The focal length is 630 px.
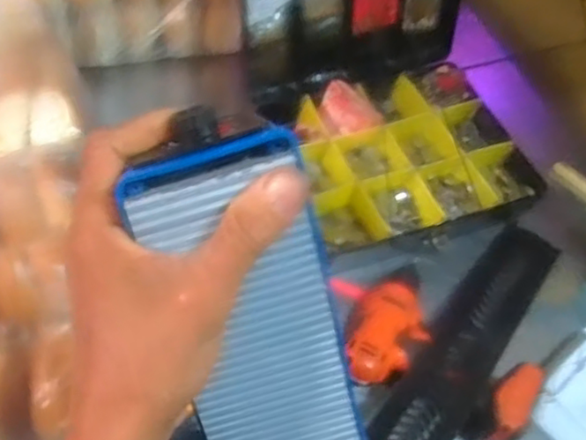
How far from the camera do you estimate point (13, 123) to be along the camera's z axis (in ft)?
1.918

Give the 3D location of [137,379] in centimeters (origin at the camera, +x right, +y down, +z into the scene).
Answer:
(-5.9, 6.0, 22.9)

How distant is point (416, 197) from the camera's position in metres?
0.784

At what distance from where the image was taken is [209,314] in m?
0.237

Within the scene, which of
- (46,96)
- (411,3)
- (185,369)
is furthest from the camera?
(411,3)

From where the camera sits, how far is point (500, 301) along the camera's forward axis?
2.437ft

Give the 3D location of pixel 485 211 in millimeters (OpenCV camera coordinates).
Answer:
(226, -8, 808)

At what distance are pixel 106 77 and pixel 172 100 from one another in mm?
102

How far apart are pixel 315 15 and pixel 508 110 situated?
1.296ft

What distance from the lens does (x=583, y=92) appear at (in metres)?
1.117

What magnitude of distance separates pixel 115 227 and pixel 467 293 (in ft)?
1.790

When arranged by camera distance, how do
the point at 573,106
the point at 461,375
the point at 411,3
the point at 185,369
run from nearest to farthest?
the point at 185,369 → the point at 461,375 → the point at 411,3 → the point at 573,106

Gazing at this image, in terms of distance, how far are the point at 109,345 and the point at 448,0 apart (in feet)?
2.530

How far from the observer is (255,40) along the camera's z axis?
30.55 inches

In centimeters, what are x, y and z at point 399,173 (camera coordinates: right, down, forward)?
(12.3, -5.4, 79.1)

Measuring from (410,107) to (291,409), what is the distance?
0.624 meters

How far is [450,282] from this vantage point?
0.775 m

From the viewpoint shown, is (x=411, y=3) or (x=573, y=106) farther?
(x=573, y=106)

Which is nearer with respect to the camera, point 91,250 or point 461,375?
point 91,250

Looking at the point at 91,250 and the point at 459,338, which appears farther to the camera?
the point at 459,338

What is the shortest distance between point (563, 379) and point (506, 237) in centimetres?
17.4

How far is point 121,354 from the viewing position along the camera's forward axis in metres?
0.229

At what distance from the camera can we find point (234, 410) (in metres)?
0.294
